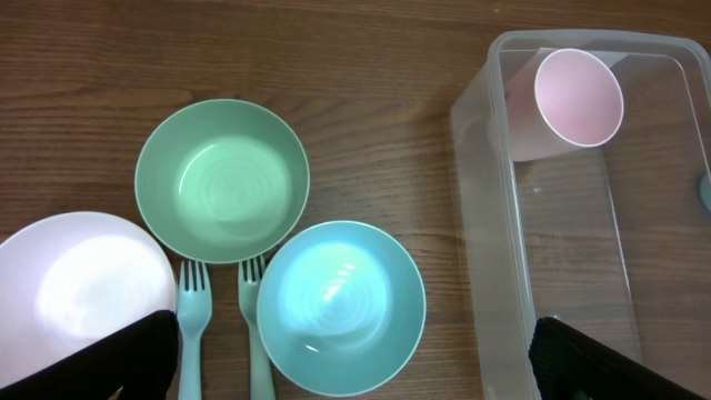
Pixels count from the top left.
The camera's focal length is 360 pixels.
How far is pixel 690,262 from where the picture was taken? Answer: 29.5 centimetres
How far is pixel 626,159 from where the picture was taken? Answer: 34.3 centimetres
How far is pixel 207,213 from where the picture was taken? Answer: 29.2 centimetres
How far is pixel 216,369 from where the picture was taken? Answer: 27.4 centimetres
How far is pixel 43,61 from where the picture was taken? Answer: 29.5 centimetres
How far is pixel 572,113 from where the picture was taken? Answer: 29.4 centimetres
